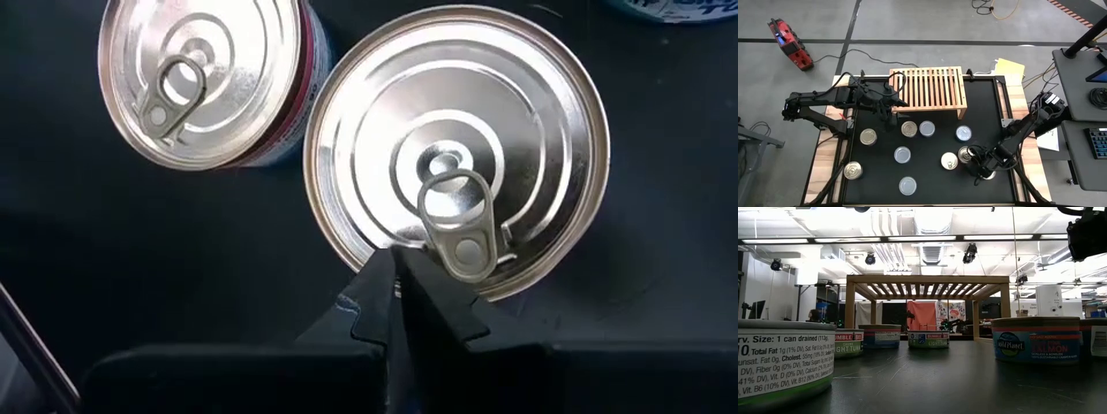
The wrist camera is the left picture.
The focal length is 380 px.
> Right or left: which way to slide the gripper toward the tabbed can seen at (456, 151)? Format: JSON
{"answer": "right"}
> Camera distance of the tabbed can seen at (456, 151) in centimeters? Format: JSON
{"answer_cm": 12.4}
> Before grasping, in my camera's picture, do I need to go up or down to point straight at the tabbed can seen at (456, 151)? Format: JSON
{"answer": "up"}
